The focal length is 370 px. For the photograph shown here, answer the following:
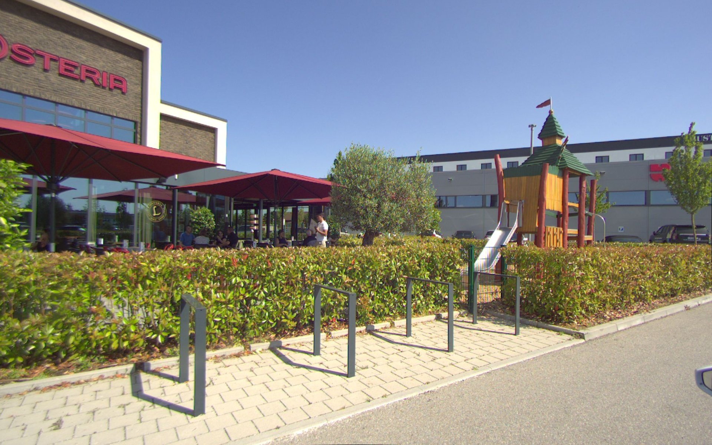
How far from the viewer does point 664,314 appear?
21.0 ft

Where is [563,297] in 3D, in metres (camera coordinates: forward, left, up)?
(5.46, -3.06, -1.04)

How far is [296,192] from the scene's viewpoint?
45.2 feet

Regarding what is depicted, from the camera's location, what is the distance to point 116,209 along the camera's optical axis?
2108 inches

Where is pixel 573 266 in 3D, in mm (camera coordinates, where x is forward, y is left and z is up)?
(5325, -3132, -585)

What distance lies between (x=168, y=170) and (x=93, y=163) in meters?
2.14

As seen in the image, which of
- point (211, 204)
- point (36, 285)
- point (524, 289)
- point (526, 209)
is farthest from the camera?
point (211, 204)

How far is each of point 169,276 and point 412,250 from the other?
3546 millimetres

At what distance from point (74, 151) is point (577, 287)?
414 inches

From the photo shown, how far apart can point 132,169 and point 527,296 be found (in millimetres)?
9321

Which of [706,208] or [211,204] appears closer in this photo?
[211,204]

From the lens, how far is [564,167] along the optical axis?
11.0 metres

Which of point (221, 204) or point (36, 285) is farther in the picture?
point (221, 204)

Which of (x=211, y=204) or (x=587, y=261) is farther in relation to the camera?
(x=211, y=204)

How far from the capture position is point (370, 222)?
6.38 metres

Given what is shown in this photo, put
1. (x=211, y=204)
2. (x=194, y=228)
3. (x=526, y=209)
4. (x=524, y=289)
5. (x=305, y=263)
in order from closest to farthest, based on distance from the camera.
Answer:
1. (x=305, y=263)
2. (x=524, y=289)
3. (x=526, y=209)
4. (x=194, y=228)
5. (x=211, y=204)

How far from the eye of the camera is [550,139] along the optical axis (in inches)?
462

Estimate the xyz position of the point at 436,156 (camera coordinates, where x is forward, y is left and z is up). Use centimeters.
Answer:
(6505, -1391, 1177)

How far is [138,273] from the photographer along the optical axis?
379 centimetres

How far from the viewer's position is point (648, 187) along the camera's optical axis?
28.3 meters

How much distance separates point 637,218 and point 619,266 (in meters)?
28.1

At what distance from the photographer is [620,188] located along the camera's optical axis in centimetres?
2902

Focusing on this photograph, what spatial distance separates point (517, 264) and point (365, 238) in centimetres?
267
